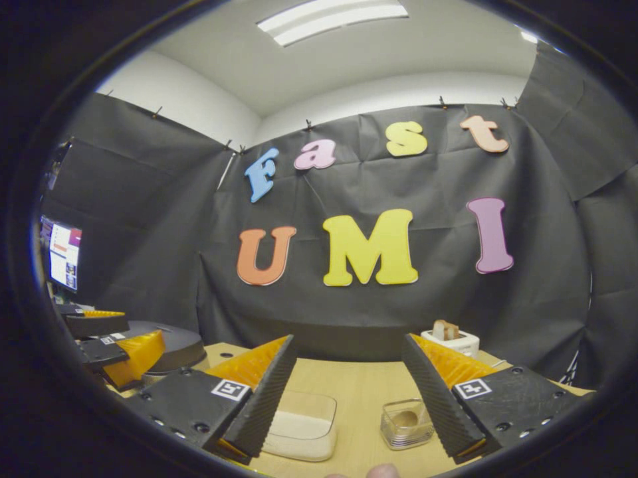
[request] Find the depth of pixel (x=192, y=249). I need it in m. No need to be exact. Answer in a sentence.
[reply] The camera sees pixel (x=192, y=249) at a depth of 1.10 meters.
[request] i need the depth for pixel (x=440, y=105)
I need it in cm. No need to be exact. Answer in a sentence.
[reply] Pixel (x=440, y=105) is at a depth of 88 centimeters.
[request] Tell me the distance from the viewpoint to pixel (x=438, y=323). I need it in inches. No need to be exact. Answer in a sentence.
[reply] The z-distance from the camera to pixel (x=438, y=323) is 21 inches.
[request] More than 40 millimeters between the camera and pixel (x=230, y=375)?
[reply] yes
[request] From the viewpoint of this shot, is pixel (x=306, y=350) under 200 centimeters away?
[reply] yes
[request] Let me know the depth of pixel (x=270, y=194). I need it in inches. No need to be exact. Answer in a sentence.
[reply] The range from the camera to pixel (x=270, y=194) is 45 inches.
